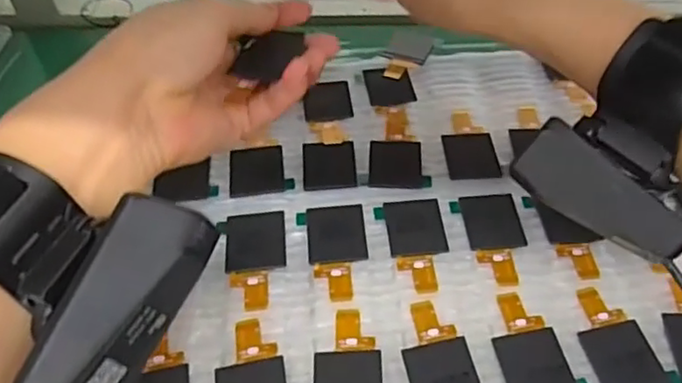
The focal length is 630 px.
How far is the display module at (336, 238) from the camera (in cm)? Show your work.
Opposite edges: (307, 234), (366, 234)
Real span ≈ 2.8 cm
Span in pixels = 366 - 307 = 59 px
Depth = focal length * real span / span in pixels = 630 * 2.8 / 59 = 29.9 cm
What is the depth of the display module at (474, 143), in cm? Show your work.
Opposite edges: (467, 112), (467, 179)
Real span ≈ 3.7 cm
Span in pixels = 179 - 112 = 67 px
Depth = focal length * real span / span in pixels = 630 * 3.7 / 67 = 34.8 cm
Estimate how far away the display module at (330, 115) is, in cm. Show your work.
Opposite edges: (329, 82), (328, 144)
Real span ≈ 3.5 cm
Span in pixels = sqrt((329 - 328)^2 + (144 - 82)^2) = 62 px
Depth = focal length * real span / span in pixels = 630 * 3.5 / 62 = 35.6 cm
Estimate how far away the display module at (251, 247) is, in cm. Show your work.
Opposite edges: (252, 213), (253, 274)
Real span ≈ 2.8 cm
Span in pixels = sqrt((253 - 252)^2 + (274 - 213)^2) = 61 px
Depth = focal length * real span / span in pixels = 630 * 2.8 / 61 = 28.9 cm
